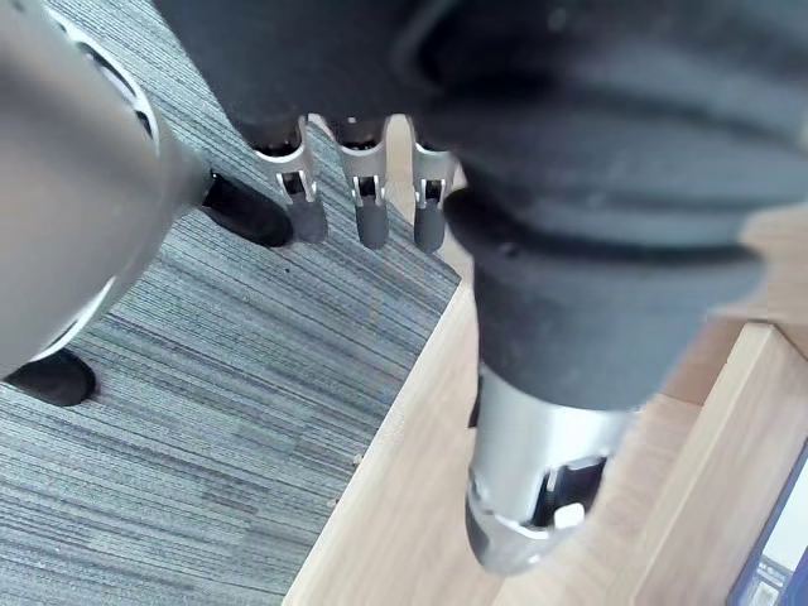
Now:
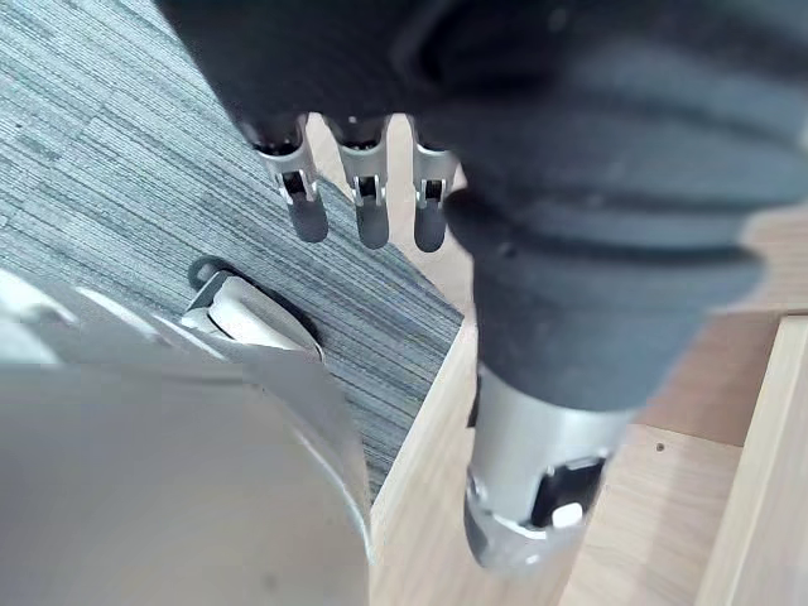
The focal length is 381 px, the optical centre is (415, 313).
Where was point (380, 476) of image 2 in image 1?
[376, 421]
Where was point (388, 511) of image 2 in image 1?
[383, 452]
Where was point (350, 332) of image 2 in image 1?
[349, 290]
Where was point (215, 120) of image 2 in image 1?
hidden
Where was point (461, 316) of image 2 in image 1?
[459, 277]
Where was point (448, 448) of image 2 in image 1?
[439, 400]
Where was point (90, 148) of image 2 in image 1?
hidden
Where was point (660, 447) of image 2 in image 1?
hidden
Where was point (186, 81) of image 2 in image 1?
hidden
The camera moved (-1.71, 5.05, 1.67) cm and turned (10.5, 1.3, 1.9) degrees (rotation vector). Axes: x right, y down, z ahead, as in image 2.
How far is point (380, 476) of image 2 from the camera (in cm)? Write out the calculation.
Match in image 1: (376, 421)
Lens distortion: small
Without the rotation = (376, 421) rotated by (-10.5, -1.3, -1.9) degrees = (369, 503)
Disparity in y = 503 - 476 = 27 px
Pixels from centre = 503 - 313 = 190 px
Depth = (focal length × move down - pixels from centre × move ahead) / disparity = (381 × 5.05 - 190 × 1.67) / 27 = (1924.05 - 317.3) / 27 = 1606.75 / 27 = 59.5 cm
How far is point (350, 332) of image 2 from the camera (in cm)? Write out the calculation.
Match in image 1: (349, 290)
Lens distortion: small
Without the rotation = (349, 290) rotated by (-10.5, -1.3, -1.9) degrees = (340, 363)
Disparity in y = 363 - 332 = 31 px
Pixels from centre = 363 - 313 = 50 px
Depth = (focal length × move down - pixels from centre × move ahead) / disparity = (381 × 5.05 - 50 × 1.67) / 31 = (1924.05 - 83.5) / 31 = 1840.55 / 31 = 59.4 cm
